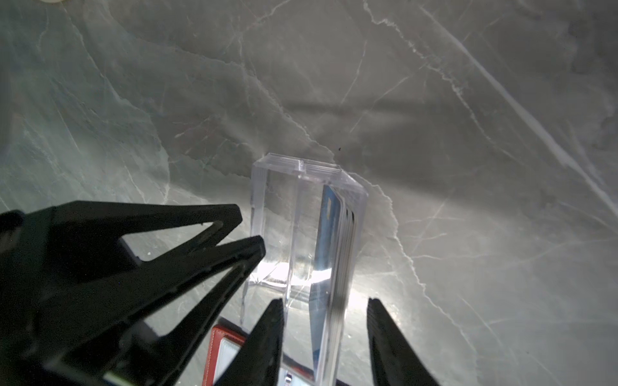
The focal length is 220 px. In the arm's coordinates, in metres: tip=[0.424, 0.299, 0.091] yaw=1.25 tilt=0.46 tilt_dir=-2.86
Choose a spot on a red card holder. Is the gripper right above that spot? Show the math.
Red card holder: at (220, 347)
Where the gripper would land: (345, 249)
Error right in the picture ≈ -0.118 m
Error up in the picture ≈ -0.101 m
Picture right, in the arm's axes = (cos(yaw), sin(yaw)) = (cos(1.25), sin(1.25)) = (0.315, 0.949)
Picture up, in the arm's axes = (-sin(yaw), cos(yaw)) = (-0.949, 0.315)
Move = error right · picture right + error up · picture up = -0.118 · (0.315, 0.949) + (-0.101) · (-0.949, 0.315) = (0.059, -0.144) m
Target = tip + move = (0.424, 0.299) + (0.059, -0.144) = (0.483, 0.155) m
Distance to move = √(0.059² + (-0.144)²) = 0.156 m
Lined up (within 0.02 m)? 0.156 ≥ 0.02, so no
